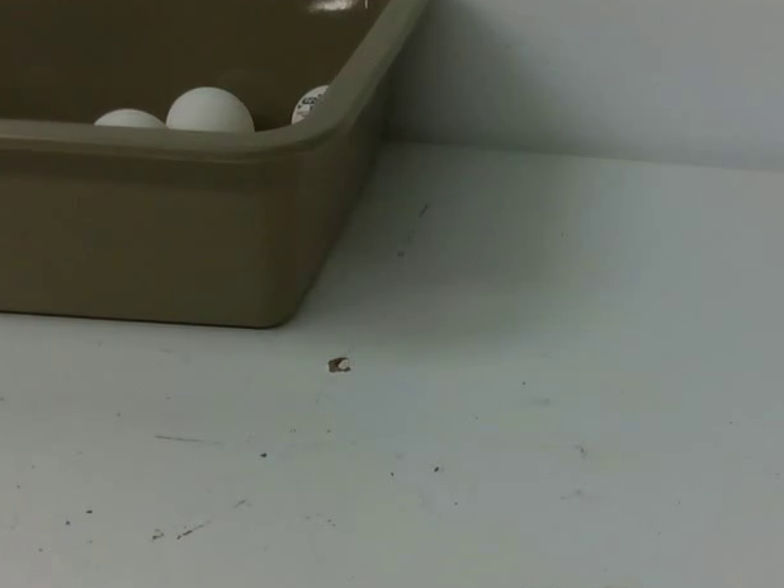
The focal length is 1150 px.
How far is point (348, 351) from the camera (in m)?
0.44
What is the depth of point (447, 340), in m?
0.45
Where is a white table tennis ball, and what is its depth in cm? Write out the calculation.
Pixel: (206, 111)
Edges: (170, 106), (249, 111)
Size in pixels = √((249 − 170)² + (111 − 106)²) = 79 px
Actual size ≈ 3.5 cm
Depth = focal length × actual size ÷ size in pixels = 1150 × 3.5 ÷ 79 = 50.9 cm
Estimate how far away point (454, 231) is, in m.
0.52
